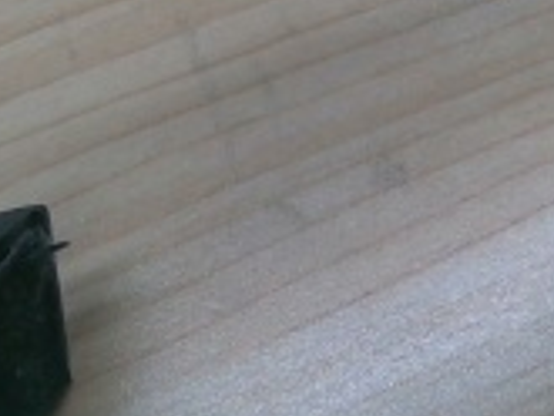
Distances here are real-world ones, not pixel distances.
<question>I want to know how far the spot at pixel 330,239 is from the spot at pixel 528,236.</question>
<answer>1.1 inches</answer>
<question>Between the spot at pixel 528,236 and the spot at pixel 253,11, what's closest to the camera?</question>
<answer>the spot at pixel 528,236</answer>
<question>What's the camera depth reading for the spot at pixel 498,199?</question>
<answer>4.1 inches</answer>
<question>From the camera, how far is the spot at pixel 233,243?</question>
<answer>4.1 inches</answer>
